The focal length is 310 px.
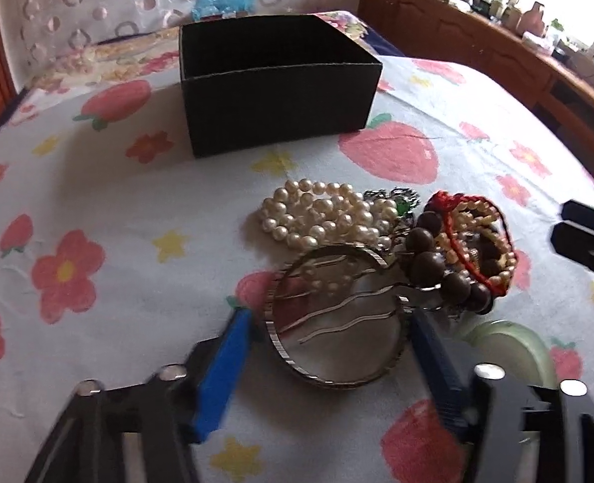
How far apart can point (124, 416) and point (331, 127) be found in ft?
0.67

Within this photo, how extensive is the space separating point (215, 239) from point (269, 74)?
3.76 inches

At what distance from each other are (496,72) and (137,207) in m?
1.50

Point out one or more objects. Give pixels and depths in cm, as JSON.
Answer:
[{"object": "strawberry-print bed sheet", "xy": [81, 203], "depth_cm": 16.2}, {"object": "black box", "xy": [276, 83], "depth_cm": 16.2}, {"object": "wavy hair pin", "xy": [346, 302], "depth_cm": 13.4}]

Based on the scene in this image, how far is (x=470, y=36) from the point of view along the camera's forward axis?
1.07 meters

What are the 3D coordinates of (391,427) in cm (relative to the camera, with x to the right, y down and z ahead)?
(3.7, 7.8, 10.8)

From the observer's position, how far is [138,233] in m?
0.15

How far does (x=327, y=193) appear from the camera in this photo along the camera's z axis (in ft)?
0.53

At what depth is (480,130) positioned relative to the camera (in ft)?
0.81

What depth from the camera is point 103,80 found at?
780 mm

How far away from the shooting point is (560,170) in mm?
231

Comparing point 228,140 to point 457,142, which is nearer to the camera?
point 228,140

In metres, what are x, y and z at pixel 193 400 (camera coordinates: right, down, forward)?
(-0.029, 0.043, 0.072)

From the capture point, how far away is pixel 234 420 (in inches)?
4.21

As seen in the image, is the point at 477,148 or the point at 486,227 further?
the point at 477,148

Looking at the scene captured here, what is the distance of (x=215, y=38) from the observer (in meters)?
0.22

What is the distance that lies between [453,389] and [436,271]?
0.210 ft

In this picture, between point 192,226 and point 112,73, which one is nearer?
point 192,226
